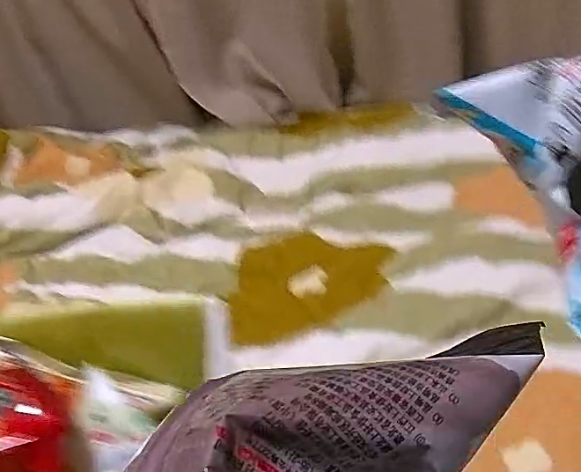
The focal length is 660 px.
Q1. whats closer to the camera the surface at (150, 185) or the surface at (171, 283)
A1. surface at (171, 283)

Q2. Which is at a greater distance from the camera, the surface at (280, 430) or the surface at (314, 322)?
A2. surface at (314, 322)

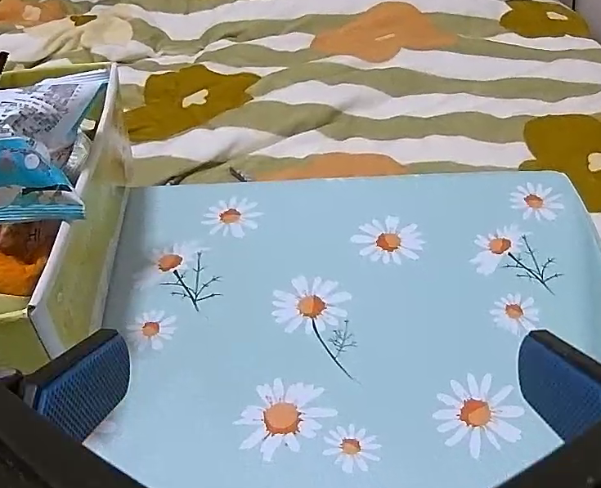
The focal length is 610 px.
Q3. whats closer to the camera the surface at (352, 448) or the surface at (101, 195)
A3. surface at (352, 448)

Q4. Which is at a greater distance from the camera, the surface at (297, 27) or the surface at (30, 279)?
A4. surface at (297, 27)

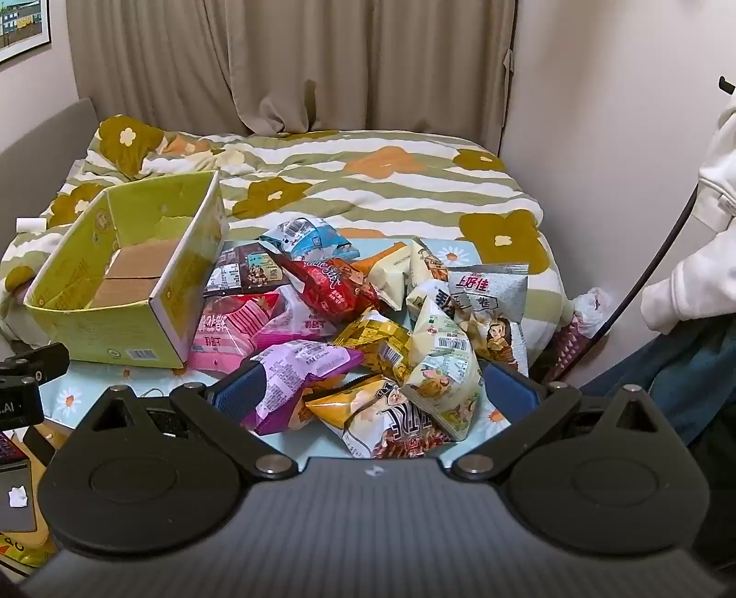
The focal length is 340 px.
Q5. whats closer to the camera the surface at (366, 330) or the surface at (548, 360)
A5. surface at (366, 330)

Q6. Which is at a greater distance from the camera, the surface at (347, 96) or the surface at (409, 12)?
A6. surface at (347, 96)

